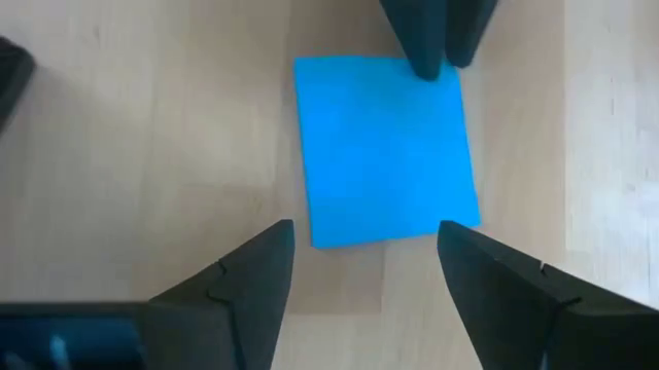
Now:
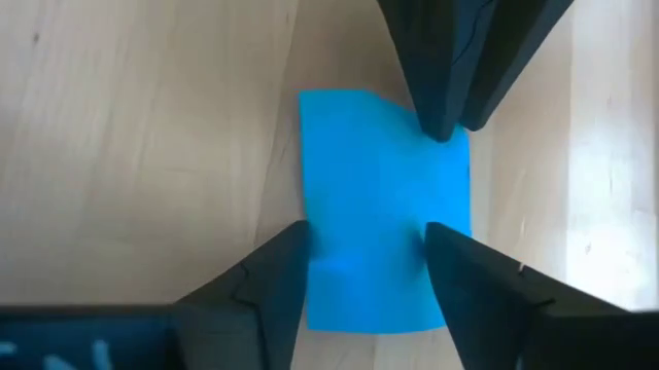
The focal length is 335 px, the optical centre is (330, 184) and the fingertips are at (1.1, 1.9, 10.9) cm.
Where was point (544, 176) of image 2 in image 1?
[538, 106]
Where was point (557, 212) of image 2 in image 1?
[554, 139]
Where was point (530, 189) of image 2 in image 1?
[525, 120]
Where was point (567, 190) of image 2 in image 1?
[564, 117]
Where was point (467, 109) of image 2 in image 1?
[450, 44]
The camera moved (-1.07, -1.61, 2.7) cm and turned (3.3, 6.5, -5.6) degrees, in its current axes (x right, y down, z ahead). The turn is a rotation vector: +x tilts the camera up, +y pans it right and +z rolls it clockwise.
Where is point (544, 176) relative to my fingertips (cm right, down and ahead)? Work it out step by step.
Match in image 1: (538, 106)
Lens distortion: small
Corrected for the turn = (538, 106) rotated by (-3.3, -6.5, 5.6) degrees = (492, 148)
Disparity in x = 492 - 544 = -52 px
Pixels from centre = 492 - 330 = 162 px
Depth = (focal length · move right - pixels from centre · move ahead) / disparity = (335 · (-1.07) - 162 · 2.7) / (-52) = (-358.45 - 437.4) / (-52) = -795.85 / (-52) = 15.3 cm
Right of the camera = (x - centre x) · depth / focal length = (544 - 330) · 15.3 / 335 = 9.8 cm
Down from the camera = (y - centre y) · depth / focal length = (176 - 184) · 15.3 / 335 = -0.4 cm
From the fingertips = (right, down, depth) - fingertips = (9.8, -0.4, 15.3) - (1.1, 1.9, 10.9) = (8.7, -2.3, 4.4) cm
If I closed now, would that point be between the fingertips? no
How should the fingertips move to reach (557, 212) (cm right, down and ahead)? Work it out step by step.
Match in image 1: (554, 139)
Lens distortion: small
Corrected for the turn = (554, 139) rotated by (-3.3, -6.5, 5.6) degrees = (504, 180)
Disparity in x = 504 - 557 = -53 px
Pixels from centre = 504 - 330 = 174 px
Depth = (focal length · move right - pixels from centre · move ahead) / disparity = (335 · (-1.07) - 174 · 2.7) / (-53) = (-358.45 - 469.8) / (-53) = -828.25 / (-53) = 15.6 cm
Right of the camera = (x - centre x) · depth / focal length = (557 - 330) · 15.6 / 335 = 10.6 cm
Down from the camera = (y - centre y) · depth / focal length = (212 - 184) · 15.6 / 335 = 1.3 cm
From the fingertips = (right, down, depth) - fingertips = (10.6, 1.3, 15.6) - (1.1, 1.9, 10.9) = (9.5, -0.6, 4.7) cm
If I closed now, would that point be between the fingertips? no
